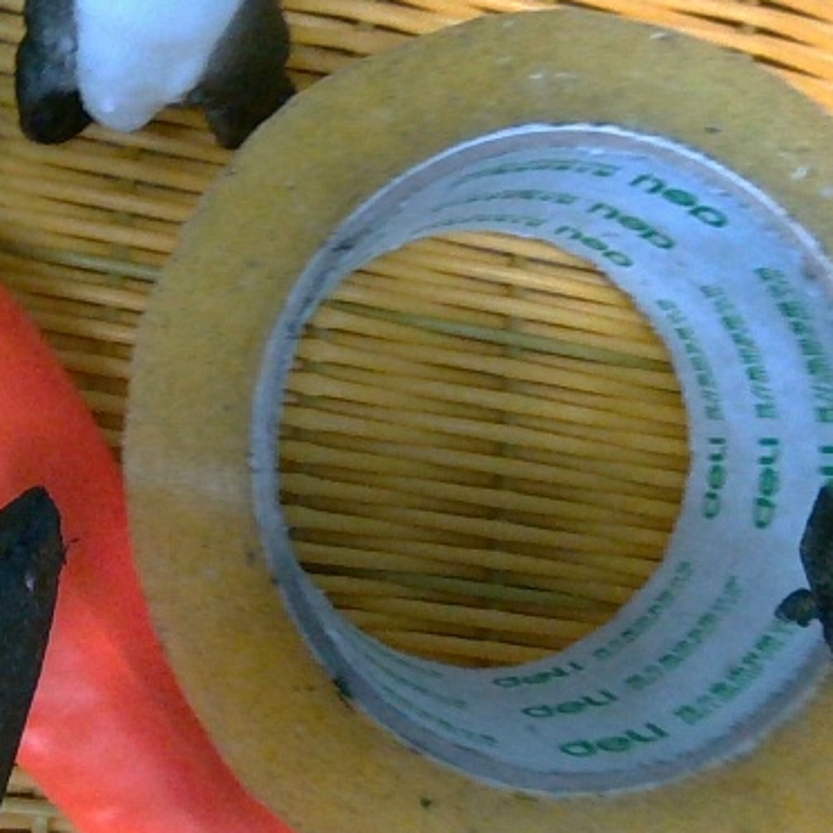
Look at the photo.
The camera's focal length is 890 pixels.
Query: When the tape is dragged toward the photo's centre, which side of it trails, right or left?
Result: right
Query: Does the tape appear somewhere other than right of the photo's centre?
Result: no
